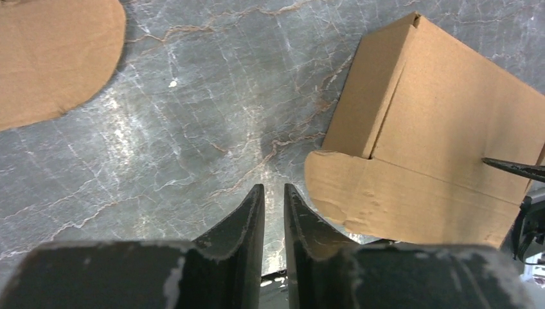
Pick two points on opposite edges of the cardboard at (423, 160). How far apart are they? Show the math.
Physical size ~ 13.7 cm
Edges: (388, 237), (474, 51)
Size in pixels = sqrt((474 - 388)**2 + (237 - 51)**2) = 205 px
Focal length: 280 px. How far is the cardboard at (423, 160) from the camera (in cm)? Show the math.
Distance from the camera = focal length * physical size / size in pixels = 280 * 13.7 / 205 = 18.7 cm
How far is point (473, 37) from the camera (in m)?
0.247
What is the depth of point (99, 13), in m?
0.140
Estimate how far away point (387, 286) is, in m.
0.030
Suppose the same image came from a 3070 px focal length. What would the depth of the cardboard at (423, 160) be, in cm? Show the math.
Distance from the camera = focal length * physical size / size in pixels = 3070 * 13.7 / 205 = 205.2 cm
